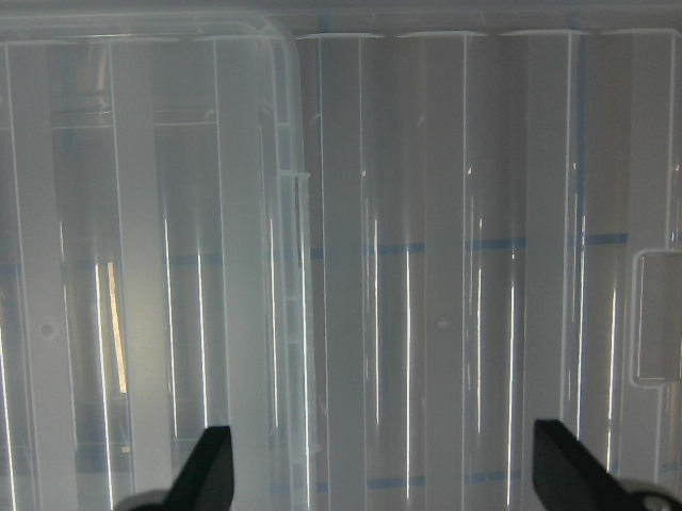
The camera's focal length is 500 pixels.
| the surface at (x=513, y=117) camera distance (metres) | 0.475 |
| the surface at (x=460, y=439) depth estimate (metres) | 0.503 |
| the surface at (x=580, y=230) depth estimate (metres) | 0.488 |
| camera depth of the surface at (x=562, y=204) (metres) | 0.485 |
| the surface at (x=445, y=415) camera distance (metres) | 0.500 |
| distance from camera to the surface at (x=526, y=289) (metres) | 0.492 |
